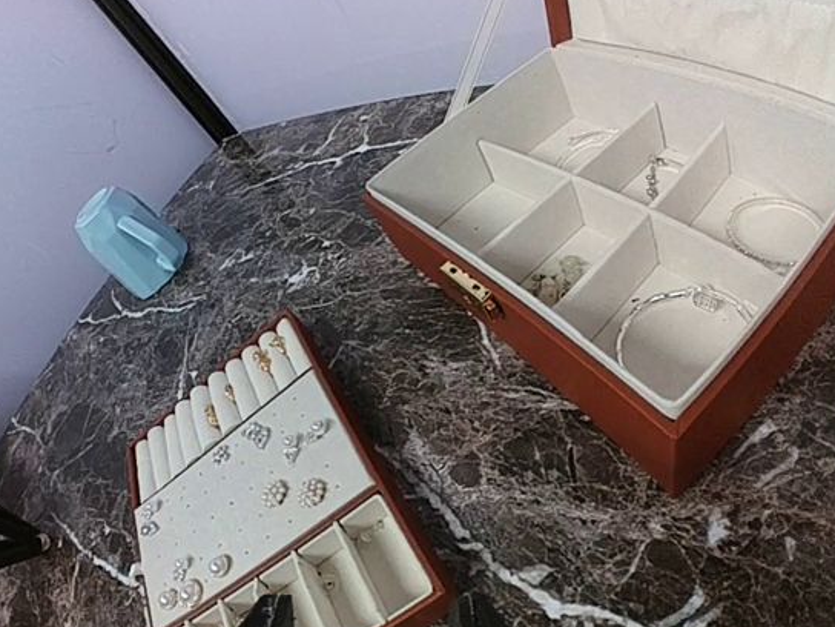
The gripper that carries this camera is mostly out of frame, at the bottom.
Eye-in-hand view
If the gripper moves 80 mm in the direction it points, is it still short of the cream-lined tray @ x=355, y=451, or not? Yes.
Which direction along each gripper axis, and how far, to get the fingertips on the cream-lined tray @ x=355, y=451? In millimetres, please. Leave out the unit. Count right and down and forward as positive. -8, 61, 139
